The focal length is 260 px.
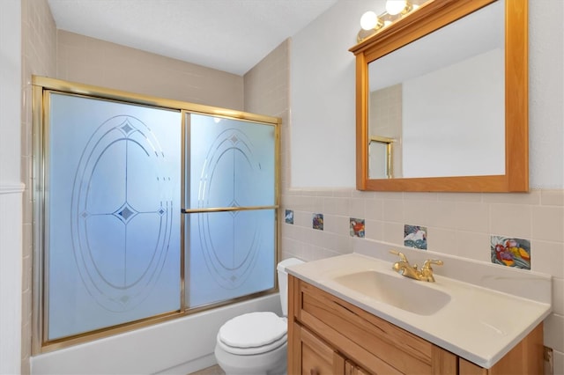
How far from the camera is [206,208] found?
6.32ft

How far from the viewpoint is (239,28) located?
1.97m

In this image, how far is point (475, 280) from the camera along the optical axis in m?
1.02

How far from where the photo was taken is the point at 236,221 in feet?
6.80

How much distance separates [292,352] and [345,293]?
461 millimetres

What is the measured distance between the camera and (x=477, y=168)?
102 cm

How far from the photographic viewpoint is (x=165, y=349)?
1708 mm

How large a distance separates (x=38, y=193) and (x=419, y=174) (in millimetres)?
1898

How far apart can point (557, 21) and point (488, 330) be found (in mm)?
989

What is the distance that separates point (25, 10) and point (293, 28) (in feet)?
4.99

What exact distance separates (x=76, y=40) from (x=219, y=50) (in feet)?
3.52

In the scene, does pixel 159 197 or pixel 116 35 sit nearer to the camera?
pixel 159 197

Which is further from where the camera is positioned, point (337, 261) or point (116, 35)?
point (116, 35)

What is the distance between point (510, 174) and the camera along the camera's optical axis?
0.93 metres

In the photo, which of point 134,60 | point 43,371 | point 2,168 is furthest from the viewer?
point 134,60

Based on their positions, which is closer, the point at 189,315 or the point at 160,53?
the point at 189,315

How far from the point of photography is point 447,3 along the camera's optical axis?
1087mm

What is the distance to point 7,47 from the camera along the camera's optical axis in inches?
43.7

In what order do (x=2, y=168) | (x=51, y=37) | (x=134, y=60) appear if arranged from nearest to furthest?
(x=2, y=168) → (x=51, y=37) → (x=134, y=60)

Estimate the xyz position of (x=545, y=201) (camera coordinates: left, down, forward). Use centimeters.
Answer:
(-86, 4, 87)

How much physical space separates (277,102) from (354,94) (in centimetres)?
89

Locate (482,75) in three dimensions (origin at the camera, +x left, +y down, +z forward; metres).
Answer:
(-0.77, -0.43, 1.02)

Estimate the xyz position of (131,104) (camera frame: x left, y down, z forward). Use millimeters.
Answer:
(938, -520, 1651)
